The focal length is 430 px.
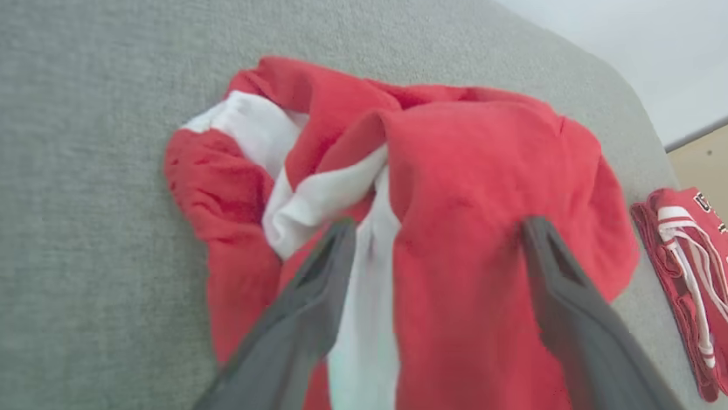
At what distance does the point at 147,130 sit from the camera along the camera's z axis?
160mm

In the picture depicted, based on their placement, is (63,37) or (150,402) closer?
(150,402)

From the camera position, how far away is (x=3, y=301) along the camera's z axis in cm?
12.0

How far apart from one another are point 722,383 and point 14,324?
0.420 metres

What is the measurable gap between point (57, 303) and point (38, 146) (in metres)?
0.049

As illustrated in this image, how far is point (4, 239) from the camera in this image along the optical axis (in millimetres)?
126

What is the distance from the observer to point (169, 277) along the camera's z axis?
0.143 m

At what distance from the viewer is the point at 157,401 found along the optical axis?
0.421ft

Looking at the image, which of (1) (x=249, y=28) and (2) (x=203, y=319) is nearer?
(2) (x=203, y=319)

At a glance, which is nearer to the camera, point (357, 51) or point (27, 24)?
point (27, 24)

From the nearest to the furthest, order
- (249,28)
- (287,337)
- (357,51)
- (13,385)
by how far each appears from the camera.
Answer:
(287,337)
(13,385)
(249,28)
(357,51)

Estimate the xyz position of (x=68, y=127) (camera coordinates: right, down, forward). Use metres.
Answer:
(-0.093, -0.025, 0.147)

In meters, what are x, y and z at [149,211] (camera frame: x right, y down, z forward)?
(-0.069, 0.002, 0.149)

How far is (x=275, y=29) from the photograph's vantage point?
21.8 cm

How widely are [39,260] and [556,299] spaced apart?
0.449 ft

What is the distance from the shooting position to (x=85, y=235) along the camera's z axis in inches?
5.38

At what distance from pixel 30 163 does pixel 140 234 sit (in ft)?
0.117

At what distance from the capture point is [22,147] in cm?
13.8

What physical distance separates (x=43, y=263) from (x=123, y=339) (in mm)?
30

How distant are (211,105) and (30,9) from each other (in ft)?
0.209

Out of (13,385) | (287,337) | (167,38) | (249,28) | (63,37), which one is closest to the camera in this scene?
(287,337)

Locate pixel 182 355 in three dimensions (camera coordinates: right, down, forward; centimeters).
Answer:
(-5.5, 4.6, 13.6)

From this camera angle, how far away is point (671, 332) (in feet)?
0.988
